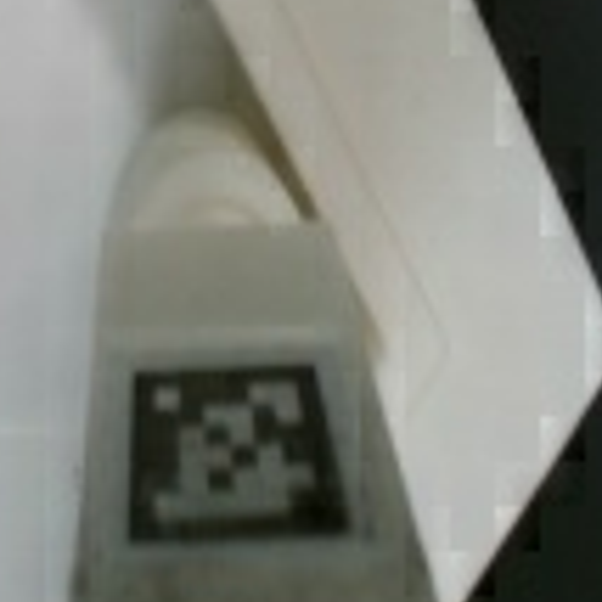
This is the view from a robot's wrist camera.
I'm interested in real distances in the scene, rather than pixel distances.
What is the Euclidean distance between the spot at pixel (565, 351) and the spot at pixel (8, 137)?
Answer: My estimate is 91 mm.
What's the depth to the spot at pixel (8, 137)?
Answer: 146 mm, roughly.
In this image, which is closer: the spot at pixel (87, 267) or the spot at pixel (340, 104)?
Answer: The spot at pixel (340, 104), it seems.
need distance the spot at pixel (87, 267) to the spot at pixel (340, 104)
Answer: Straight line: 49 mm.
